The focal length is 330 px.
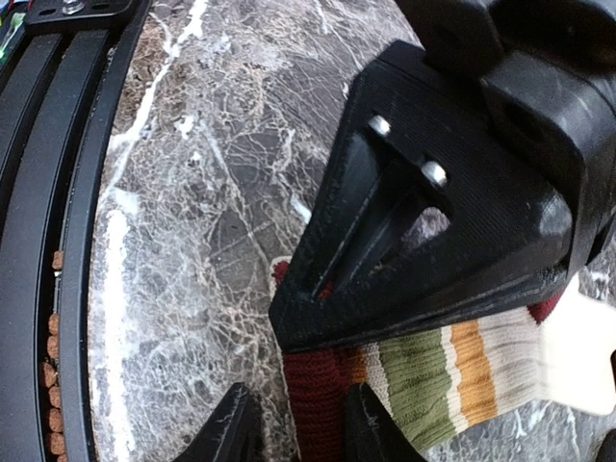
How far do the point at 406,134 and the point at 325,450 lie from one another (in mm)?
88

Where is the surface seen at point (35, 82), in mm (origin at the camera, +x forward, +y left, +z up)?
(115, 130, 74)

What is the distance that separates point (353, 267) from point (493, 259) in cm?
5.5

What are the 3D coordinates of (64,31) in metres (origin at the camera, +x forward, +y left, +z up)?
(0.130, 0.133, 0.113)

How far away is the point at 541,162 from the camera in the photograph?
4.0 centimetres

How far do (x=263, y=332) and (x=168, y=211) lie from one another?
5.4 cm

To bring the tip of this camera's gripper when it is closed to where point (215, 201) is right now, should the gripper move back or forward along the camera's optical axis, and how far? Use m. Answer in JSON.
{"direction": "forward", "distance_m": 0.026}

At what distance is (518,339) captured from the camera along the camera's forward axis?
0.126m

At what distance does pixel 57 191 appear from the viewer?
10.3 centimetres

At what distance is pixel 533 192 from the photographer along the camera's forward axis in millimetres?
42

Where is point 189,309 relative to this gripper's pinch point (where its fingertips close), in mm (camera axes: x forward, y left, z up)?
(9, 37, 26)

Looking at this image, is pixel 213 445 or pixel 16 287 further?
pixel 16 287

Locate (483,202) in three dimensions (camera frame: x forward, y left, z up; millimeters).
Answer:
(49, -31, 5)

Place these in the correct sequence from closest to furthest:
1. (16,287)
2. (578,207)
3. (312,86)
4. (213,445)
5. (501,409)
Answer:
(578,207) → (213,445) → (16,287) → (501,409) → (312,86)

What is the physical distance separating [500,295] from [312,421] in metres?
0.061

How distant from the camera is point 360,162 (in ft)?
0.270

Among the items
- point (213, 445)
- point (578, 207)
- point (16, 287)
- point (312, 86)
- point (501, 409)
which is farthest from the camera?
point (312, 86)

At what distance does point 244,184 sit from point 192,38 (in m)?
0.095

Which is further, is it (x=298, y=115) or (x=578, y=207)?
(x=298, y=115)

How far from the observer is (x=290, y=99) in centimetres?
14.9

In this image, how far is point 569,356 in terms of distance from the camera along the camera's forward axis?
0.448ft

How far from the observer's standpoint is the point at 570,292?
0.518 ft

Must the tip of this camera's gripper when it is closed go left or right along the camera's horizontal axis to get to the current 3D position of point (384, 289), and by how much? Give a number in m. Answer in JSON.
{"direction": "right", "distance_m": 0.017}

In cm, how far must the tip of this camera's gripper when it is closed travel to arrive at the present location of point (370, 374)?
2.5

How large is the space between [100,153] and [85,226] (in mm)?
32

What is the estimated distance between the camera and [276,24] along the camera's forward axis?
172mm

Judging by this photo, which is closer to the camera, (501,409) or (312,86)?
(501,409)
